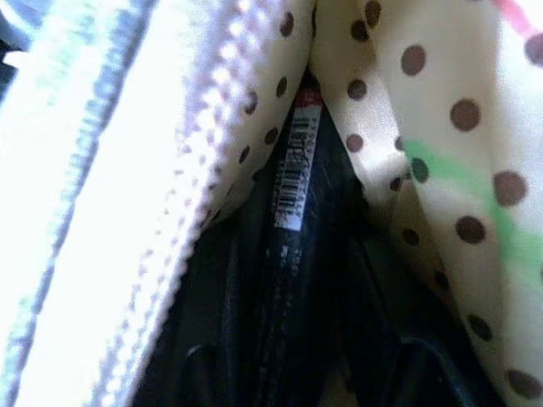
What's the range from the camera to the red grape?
I can't tell, because I don't see any red grape.

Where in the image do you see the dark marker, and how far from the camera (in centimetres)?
x=287, y=283, 7.6 centimeters

